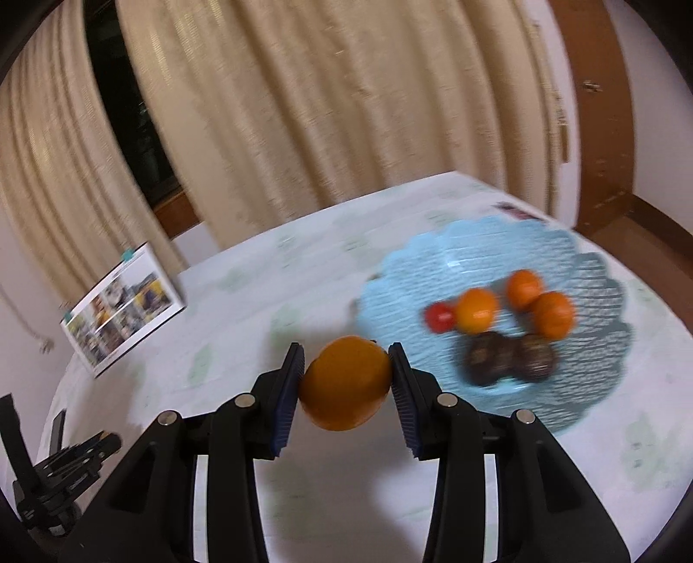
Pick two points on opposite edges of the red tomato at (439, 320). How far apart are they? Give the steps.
Physical span ≈ 2.6 cm
Opposite edges: (437, 302), (442, 333)
Span in the image = √((442 − 437)² + (333 − 302)²) = 31 px
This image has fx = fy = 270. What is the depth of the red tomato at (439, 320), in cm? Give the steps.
Depth = focal length × physical span ÷ span in the image = 270 × 2.6 ÷ 31 = 22.6 cm
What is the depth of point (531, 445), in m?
0.049
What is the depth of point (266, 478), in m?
0.162
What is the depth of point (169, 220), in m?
0.691
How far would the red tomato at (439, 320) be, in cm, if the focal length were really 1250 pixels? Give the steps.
Depth = focal length × physical span ÷ span in the image = 1250 × 2.6 ÷ 31 = 104.8 cm
